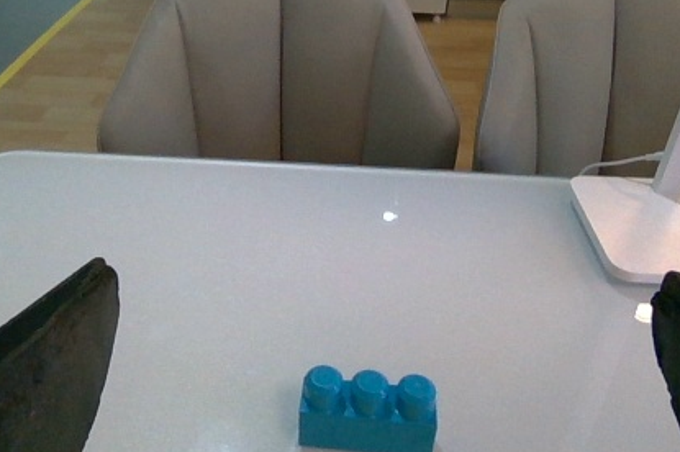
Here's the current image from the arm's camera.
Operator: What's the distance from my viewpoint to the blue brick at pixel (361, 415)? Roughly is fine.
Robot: 44 cm.
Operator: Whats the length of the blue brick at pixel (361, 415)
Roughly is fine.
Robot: 9 cm.
